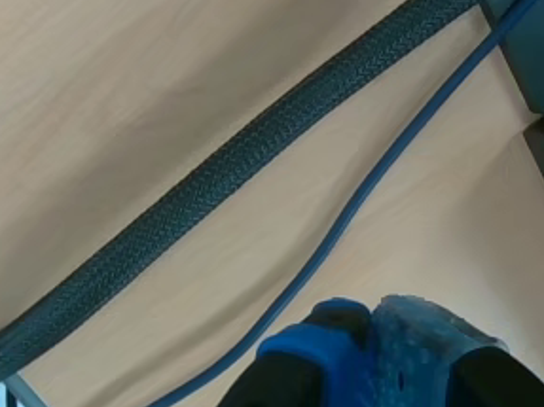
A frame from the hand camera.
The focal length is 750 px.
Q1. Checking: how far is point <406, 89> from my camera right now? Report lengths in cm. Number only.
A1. 30.8

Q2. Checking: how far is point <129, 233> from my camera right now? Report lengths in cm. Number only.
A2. 27.1

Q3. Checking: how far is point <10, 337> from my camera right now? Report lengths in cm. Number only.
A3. 27.8

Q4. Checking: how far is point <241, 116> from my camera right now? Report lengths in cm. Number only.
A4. 29.8

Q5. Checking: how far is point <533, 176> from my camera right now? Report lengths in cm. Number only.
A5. 32.5

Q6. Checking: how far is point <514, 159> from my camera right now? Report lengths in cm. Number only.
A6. 32.2

